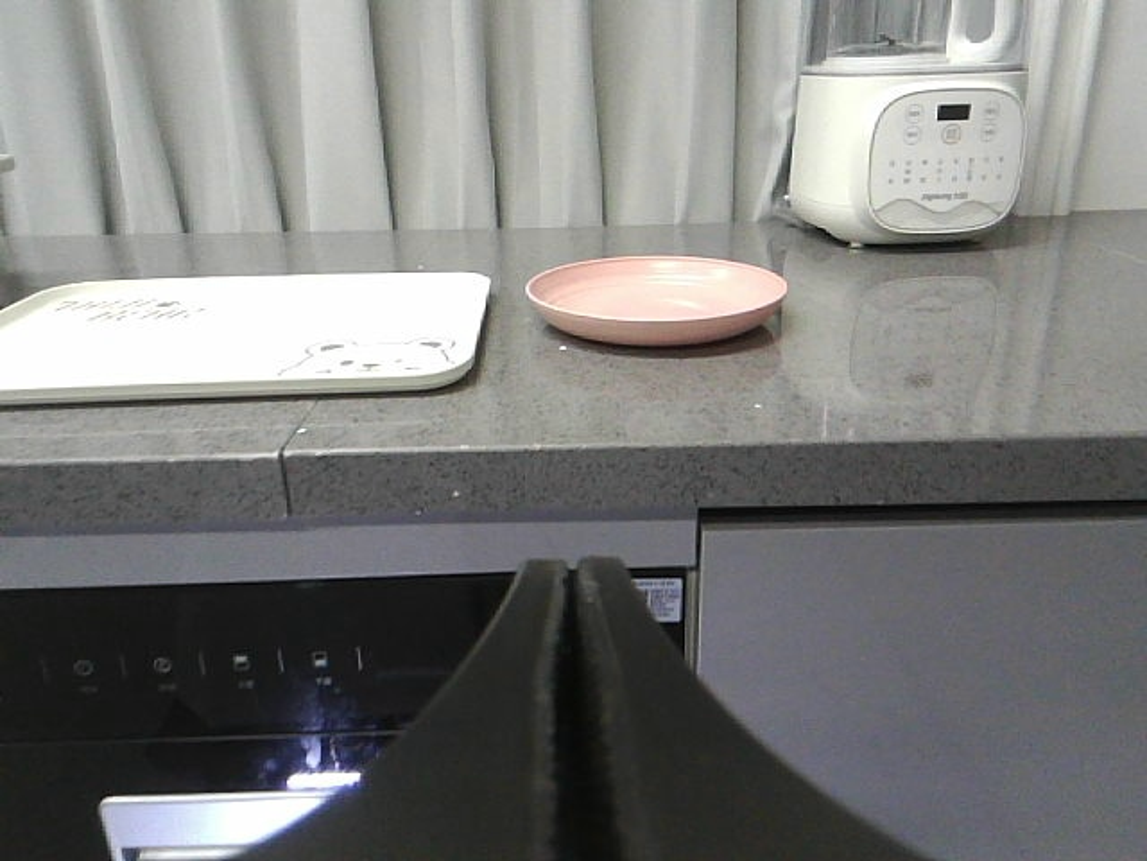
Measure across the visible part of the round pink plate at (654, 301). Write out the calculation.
True span: about 18.3 cm
Edge pixels: (531, 301), (780, 301)
Span in the image = 780 - 531 = 249 px
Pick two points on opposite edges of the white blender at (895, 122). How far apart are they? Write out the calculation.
True span: about 21.8 cm
Edge pixels: (796, 122), (1024, 122)
Span in the image = 1024 - 796 = 228 px
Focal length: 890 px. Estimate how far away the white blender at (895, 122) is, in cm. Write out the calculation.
Depth = focal length * true span / span in the image = 890 * 21.8 / 228 = 85.1 cm
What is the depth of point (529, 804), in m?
0.066
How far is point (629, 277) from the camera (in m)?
0.777
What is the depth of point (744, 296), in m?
0.699
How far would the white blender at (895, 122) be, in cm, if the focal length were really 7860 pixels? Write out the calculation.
Depth = focal length * true span / span in the image = 7860 * 21.8 / 228 = 751.5 cm
